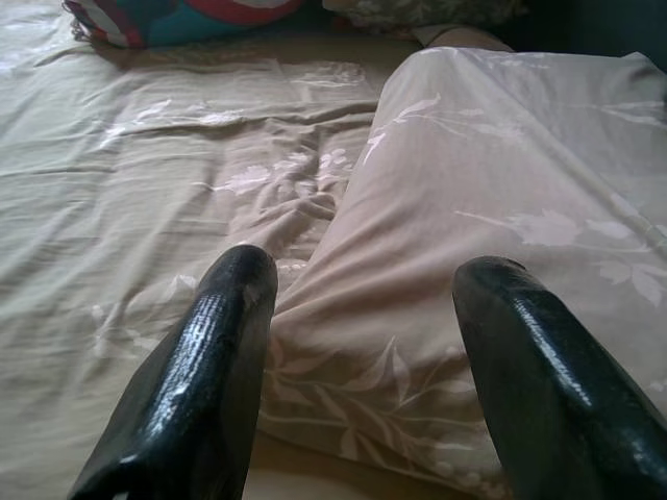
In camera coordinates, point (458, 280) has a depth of 10.4 centimetres.
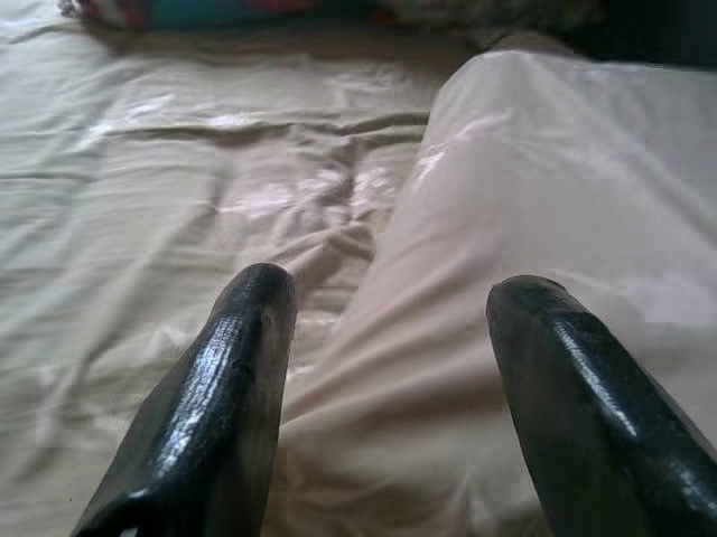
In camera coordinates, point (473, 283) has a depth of 28.5 centimetres.
